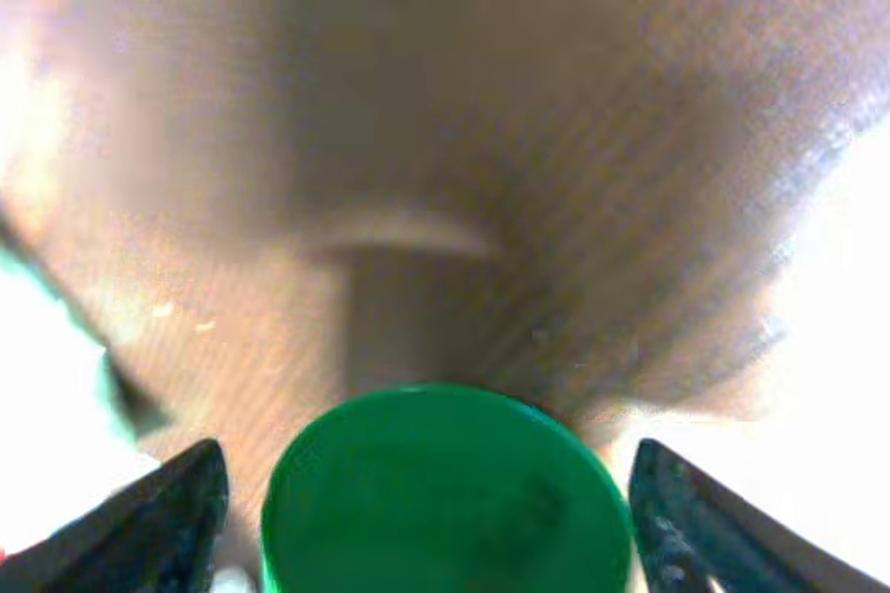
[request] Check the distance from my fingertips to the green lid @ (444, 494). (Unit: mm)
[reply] 6 mm.
